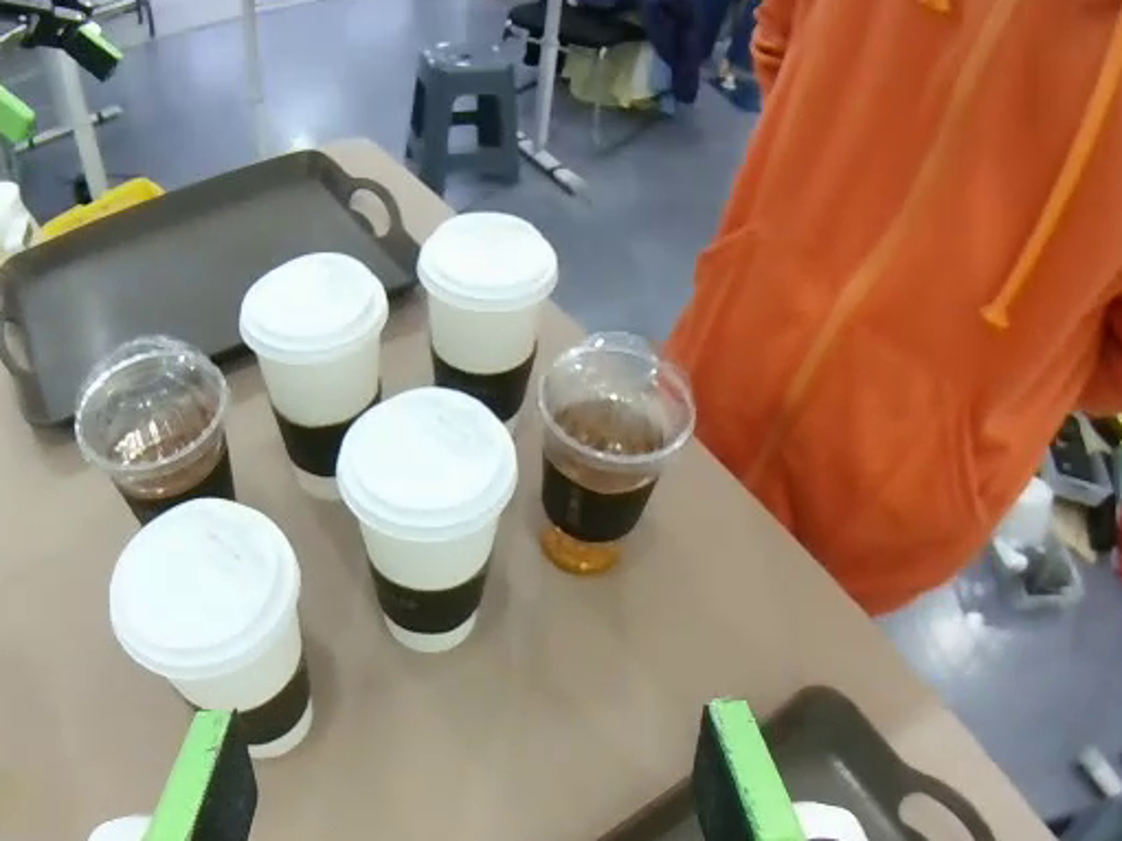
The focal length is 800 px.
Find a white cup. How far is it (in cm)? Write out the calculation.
Location: (427, 468)
Edges: (344, 494), (491, 537)
Apparent span = √((491 - 344)² + (537 - 494)²) = 153 px
Physical span ≈ 7.8 cm
Depth = focal length × physical span / apparent span = 800 × 7.8 / 153 = 40.8 cm
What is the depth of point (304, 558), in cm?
54.6
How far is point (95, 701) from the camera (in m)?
0.469
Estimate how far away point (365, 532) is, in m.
0.407
